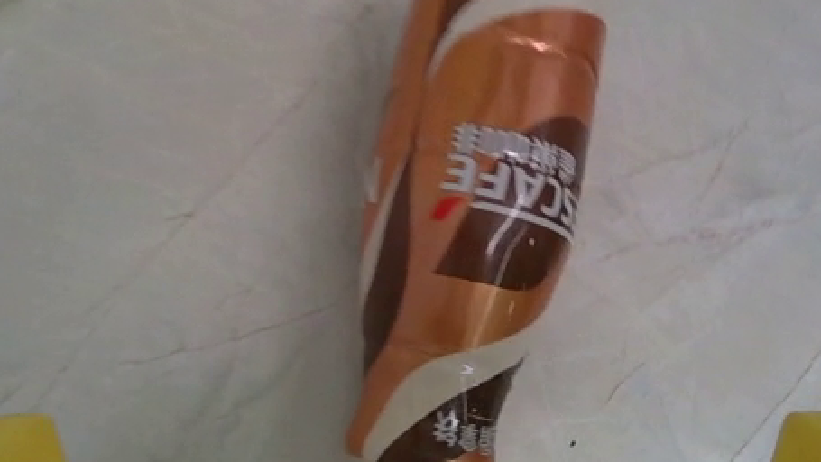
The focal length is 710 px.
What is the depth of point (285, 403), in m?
0.192
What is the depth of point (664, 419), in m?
0.208
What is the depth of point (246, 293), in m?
0.203
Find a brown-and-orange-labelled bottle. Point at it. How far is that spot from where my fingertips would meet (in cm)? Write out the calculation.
Where the fingertips would meet: at (417, 452), depth ≈ 9.3 cm
Brown-and-orange-labelled bottle: at (480, 156), depth ≈ 17.0 cm
Forward = object depth − fingertip depth = 17.0 − 9.3 = 7.7 cm
Right of the fingertips ≈ 1.6 cm
Down from the fingertips ≈ -4.2 cm
Distance = √(forward² + right² + down²) = √(7.7² + 1.6² + (-4.2)²) = 8.9 cm
